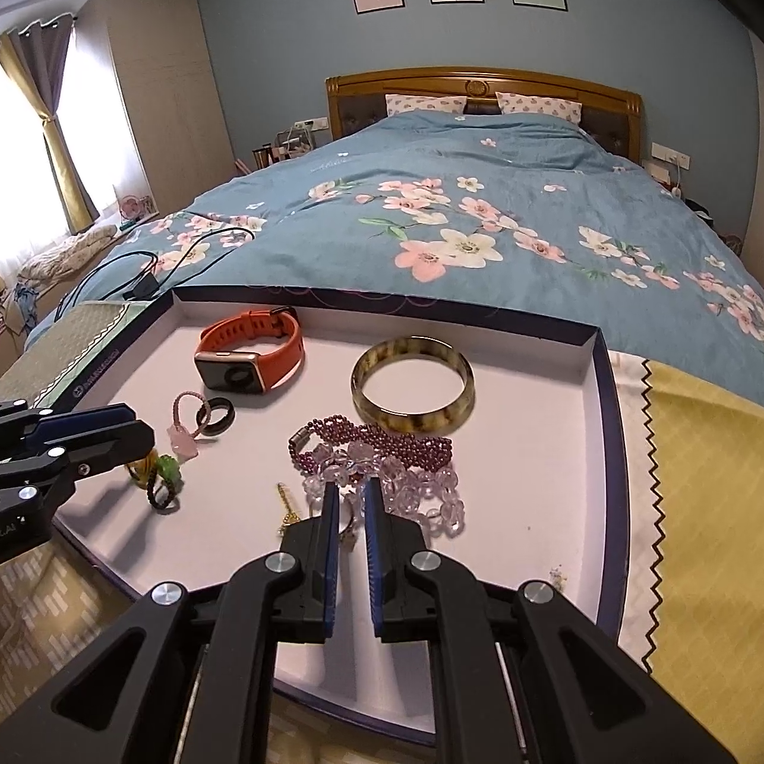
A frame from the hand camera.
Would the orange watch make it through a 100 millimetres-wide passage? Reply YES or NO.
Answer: YES
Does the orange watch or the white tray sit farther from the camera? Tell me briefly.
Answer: It's the orange watch.
